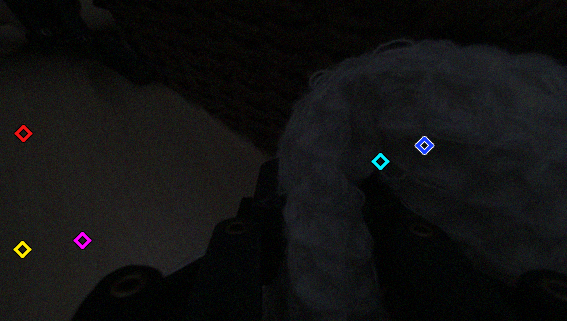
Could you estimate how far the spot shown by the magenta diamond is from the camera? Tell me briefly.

16.7 centimeters.

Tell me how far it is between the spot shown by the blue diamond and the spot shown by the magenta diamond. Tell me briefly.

About 18.5 centimeters apart.

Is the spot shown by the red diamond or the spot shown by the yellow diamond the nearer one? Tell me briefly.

Should be the spot shown by the yellow diamond.

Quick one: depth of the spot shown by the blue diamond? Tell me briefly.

I'd estimate 7.1 centimeters.

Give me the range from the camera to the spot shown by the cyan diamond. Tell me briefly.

Its depth is about 8.0 centimeters.

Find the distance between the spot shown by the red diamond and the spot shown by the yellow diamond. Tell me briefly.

~10.1 centimeters

